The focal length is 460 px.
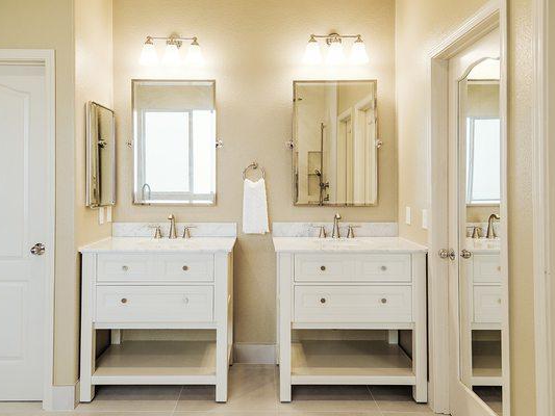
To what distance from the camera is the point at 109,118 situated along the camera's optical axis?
124 inches

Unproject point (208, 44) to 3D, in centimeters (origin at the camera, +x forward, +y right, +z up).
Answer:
(333, -50, 119)

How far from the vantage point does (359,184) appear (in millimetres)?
3319

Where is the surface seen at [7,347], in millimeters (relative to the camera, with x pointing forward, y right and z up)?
(2647, -1574, -818)

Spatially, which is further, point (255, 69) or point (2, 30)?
point (255, 69)

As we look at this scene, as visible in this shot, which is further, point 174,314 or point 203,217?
point 203,217

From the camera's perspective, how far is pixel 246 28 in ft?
10.9

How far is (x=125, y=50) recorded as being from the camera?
3.31 m

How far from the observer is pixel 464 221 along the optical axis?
2.42 metres

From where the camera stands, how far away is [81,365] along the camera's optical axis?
2627 millimetres

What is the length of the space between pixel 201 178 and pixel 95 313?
1.19 meters

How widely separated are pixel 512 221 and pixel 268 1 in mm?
2390

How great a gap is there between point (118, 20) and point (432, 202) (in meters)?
2.53

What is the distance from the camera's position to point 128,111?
10.8ft

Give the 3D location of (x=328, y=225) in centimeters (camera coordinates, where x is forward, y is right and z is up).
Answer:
(335, 37, -13)

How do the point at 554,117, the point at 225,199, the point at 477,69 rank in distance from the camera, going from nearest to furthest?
the point at 554,117
the point at 477,69
the point at 225,199

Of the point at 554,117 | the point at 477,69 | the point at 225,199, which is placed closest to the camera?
the point at 554,117

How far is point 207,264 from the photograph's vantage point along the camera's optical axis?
2.65 m

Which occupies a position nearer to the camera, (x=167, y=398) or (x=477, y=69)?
(x=477, y=69)

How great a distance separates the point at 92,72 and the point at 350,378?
96.8 inches

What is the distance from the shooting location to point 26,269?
8.70ft

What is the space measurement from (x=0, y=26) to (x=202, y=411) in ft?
8.09

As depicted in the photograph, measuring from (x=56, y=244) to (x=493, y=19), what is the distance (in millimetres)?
2494
